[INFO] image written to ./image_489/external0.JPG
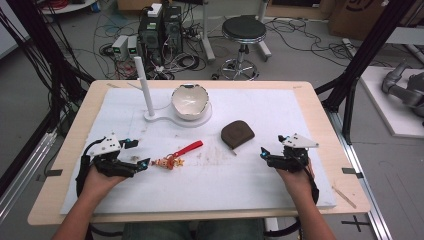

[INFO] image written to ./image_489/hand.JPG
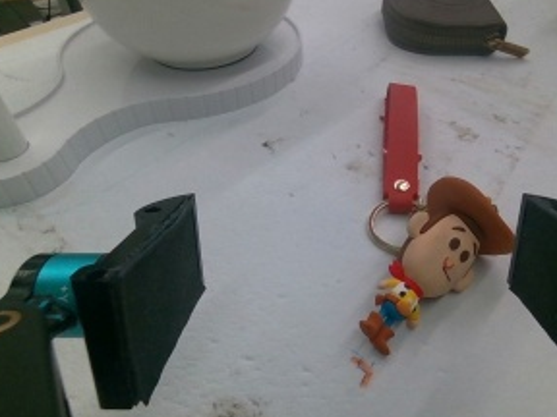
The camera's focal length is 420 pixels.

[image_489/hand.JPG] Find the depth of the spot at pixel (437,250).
152 mm
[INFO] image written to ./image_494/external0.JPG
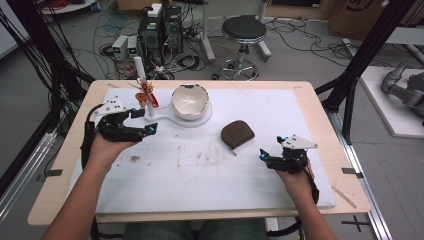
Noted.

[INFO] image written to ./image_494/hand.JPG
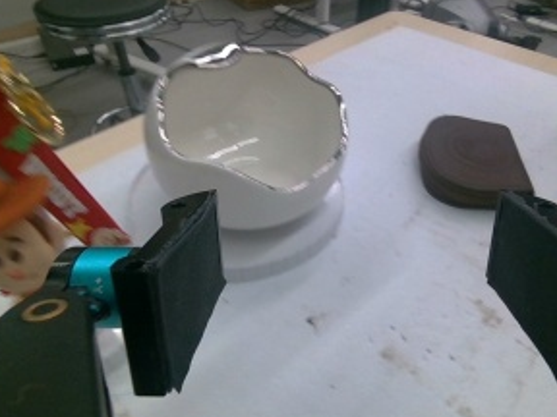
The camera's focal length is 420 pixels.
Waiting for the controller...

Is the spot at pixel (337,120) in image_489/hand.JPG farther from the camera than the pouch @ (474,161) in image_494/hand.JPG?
no
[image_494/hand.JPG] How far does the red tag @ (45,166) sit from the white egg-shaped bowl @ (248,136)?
173 mm
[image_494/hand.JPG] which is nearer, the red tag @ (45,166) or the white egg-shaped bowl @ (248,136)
the red tag
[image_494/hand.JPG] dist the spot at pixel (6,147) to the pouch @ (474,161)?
315 mm
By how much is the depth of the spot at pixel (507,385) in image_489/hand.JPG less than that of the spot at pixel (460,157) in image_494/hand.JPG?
204 mm
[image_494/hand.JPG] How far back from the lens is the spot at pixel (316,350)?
248 mm
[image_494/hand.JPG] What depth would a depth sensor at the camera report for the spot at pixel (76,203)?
194 mm
